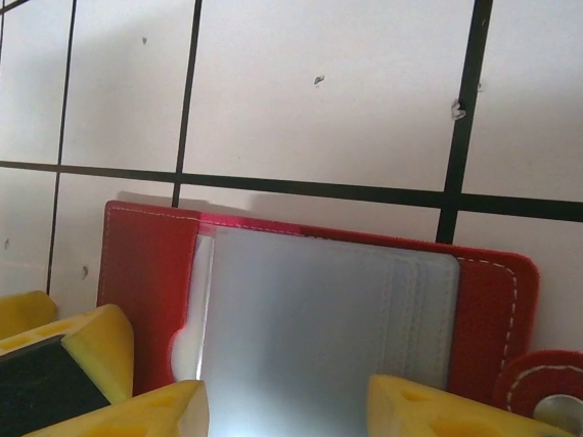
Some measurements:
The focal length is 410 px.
Aligning the TCP with the red card holder at (148, 241) requires a shift to the left.
The forward distance from the fingertips along the tool axis to the red card holder at (148, 241) is 7 cm.
